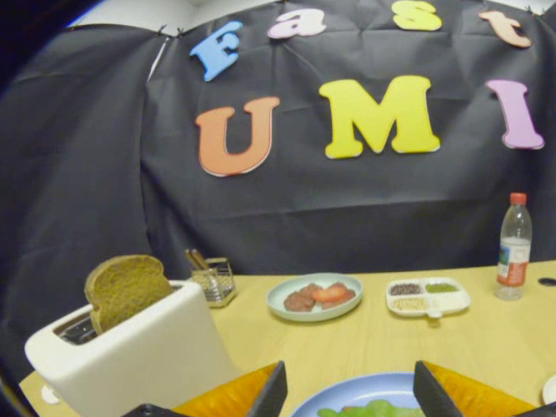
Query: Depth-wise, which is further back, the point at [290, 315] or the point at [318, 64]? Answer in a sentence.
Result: It would be the point at [318, 64].
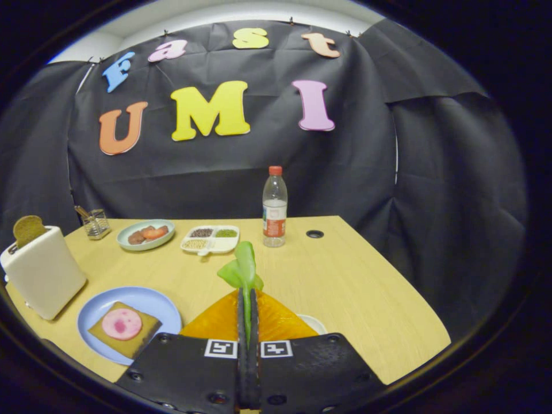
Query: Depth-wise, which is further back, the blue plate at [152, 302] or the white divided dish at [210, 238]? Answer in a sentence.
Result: It would be the white divided dish.
